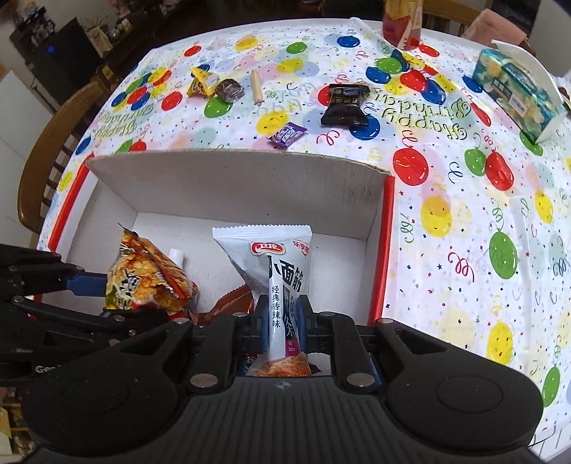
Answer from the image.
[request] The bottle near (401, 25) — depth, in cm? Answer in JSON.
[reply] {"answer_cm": 30.9}
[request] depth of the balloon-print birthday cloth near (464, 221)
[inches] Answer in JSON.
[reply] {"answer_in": 9.2}
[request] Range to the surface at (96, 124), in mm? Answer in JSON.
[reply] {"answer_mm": 411}
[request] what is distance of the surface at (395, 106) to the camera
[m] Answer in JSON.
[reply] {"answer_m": 0.304}
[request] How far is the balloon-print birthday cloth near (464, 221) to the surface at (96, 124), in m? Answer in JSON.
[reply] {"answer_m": 0.634}
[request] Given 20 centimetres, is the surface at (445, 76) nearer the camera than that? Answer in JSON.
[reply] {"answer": false}
